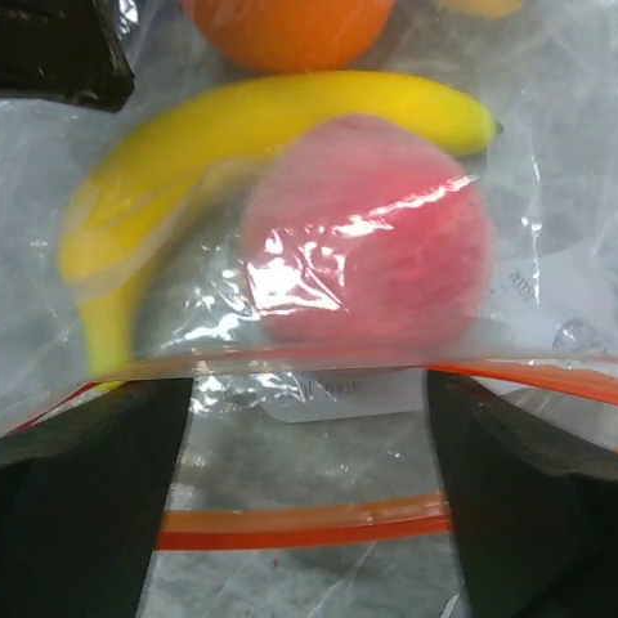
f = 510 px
Which direction word would mislead someone about where the pink fruit near <368, 231> is relative to the banana near <144, 193>, right or left?
left
Does a tool sliding straight from the pink fruit near <368, 231> to the banana near <144, 193> move toward the image's left edge?
yes
